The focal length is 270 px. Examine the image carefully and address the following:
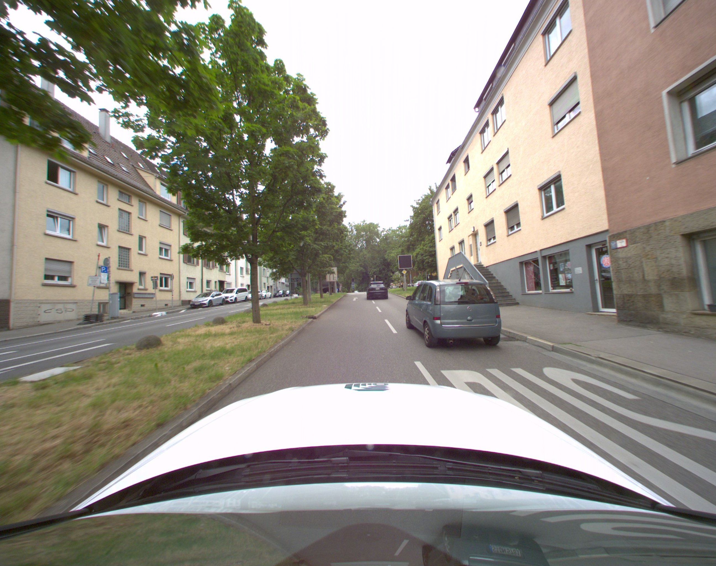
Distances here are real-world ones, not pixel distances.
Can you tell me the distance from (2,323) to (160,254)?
1296 centimetres

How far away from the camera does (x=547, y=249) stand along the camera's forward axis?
423 inches

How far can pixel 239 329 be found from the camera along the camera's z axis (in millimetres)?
8417

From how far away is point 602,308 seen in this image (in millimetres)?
8529

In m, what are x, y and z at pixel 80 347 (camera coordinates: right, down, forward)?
(-8.29, 1.91, 7.85)

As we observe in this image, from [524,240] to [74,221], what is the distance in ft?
88.3

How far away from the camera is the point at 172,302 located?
79.1 ft

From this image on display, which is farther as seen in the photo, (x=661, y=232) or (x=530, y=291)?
(x=530, y=291)

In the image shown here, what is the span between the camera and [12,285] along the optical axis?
46.5ft

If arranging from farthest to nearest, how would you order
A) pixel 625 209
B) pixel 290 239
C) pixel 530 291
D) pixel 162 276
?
1. pixel 162 276
2. pixel 530 291
3. pixel 290 239
4. pixel 625 209

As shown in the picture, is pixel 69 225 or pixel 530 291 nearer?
pixel 530 291

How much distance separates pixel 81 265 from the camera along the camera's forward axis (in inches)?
700

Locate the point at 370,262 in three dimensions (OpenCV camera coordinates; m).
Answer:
(2.09, -5.57, 78.39)

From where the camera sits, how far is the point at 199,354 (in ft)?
17.8

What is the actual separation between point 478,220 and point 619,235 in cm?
1109

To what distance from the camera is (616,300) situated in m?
6.82

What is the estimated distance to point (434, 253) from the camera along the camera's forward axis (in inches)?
1189

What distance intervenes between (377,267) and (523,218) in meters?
58.4

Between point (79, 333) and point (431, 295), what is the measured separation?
49.7ft

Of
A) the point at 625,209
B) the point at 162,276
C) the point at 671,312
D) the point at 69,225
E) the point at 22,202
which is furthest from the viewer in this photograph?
the point at 162,276

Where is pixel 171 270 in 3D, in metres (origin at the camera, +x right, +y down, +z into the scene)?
(-18.84, -1.05, 26.29)

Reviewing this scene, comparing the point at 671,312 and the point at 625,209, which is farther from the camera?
the point at 625,209

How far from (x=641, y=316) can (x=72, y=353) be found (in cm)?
1407
